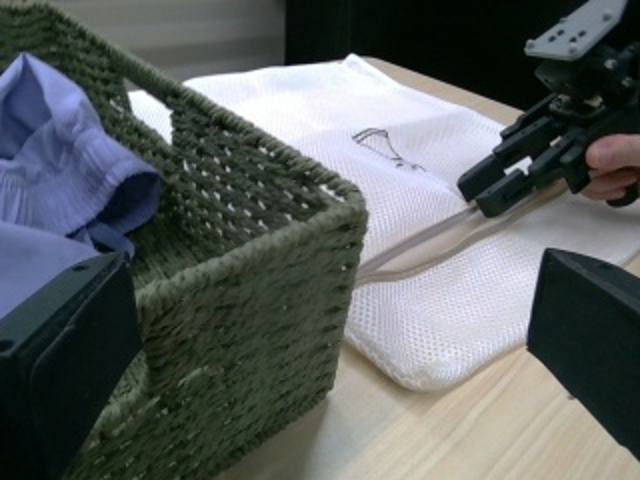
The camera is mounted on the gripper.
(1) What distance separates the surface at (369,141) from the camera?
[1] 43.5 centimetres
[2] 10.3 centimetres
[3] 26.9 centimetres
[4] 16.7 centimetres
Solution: 1
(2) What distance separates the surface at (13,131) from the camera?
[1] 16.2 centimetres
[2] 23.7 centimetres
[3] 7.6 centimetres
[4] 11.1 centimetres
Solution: 2
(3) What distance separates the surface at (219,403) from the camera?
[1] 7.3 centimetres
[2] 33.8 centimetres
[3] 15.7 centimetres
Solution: 3
